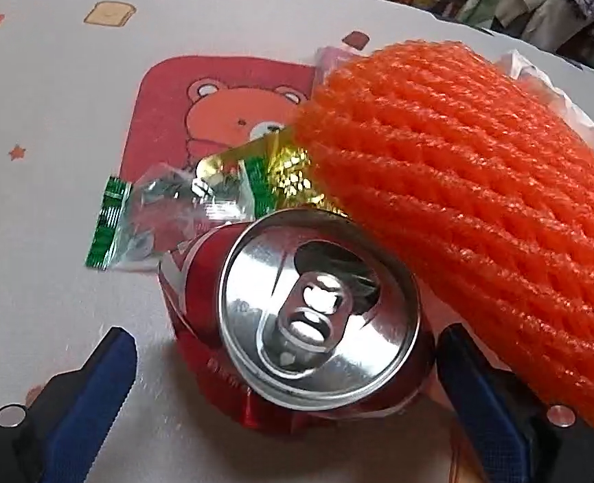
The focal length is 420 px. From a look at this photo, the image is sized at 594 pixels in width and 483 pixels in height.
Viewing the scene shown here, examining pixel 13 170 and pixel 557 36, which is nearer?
pixel 13 170

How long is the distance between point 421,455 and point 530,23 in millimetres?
754

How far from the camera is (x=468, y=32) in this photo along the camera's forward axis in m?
0.43

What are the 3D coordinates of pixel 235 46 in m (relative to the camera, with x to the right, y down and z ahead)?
(-0.048, -0.152, 0.303)

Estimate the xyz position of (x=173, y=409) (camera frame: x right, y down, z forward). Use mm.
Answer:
(-52, 72, 166)

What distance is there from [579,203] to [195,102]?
0.776 ft

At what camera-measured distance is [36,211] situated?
193 millimetres

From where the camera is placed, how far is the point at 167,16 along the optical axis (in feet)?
1.01

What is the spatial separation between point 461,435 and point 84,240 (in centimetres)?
21.3

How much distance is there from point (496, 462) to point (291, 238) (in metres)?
0.08

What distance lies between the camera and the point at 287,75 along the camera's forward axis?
0.30 meters

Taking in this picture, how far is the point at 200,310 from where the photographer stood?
0.11m

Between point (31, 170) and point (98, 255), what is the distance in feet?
0.23

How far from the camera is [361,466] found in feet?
0.56

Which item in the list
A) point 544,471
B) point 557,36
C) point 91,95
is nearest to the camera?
point 544,471

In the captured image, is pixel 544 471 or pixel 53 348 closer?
pixel 544 471

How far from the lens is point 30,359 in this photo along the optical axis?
15.7 centimetres

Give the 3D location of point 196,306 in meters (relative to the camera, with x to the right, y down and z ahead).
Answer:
(-0.028, 0.018, 0.115)

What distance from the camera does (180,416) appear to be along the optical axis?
165 millimetres

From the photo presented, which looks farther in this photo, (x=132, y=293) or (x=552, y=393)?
(x=132, y=293)

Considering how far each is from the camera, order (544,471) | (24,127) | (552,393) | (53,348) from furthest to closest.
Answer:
(24,127), (53,348), (552,393), (544,471)

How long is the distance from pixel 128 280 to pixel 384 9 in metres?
0.39

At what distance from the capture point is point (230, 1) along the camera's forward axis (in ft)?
1.12
